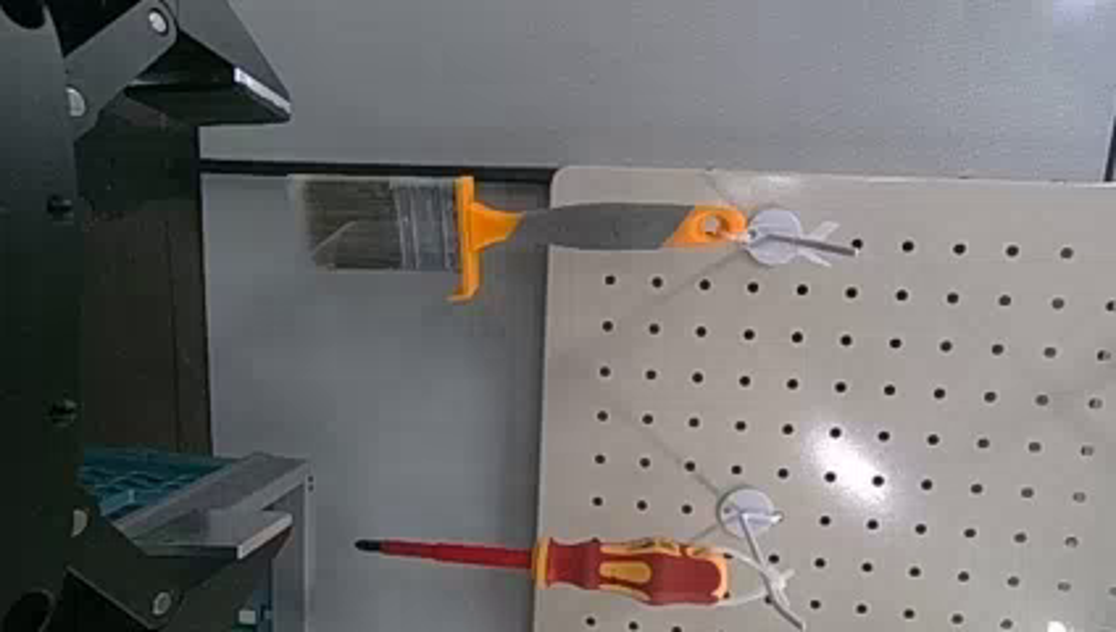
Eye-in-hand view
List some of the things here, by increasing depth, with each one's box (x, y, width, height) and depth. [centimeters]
- red screwdriver: [355, 537, 374, 69]; 29.2 cm
- beige pegboard: [534, 174, 582, 458]; 34.5 cm

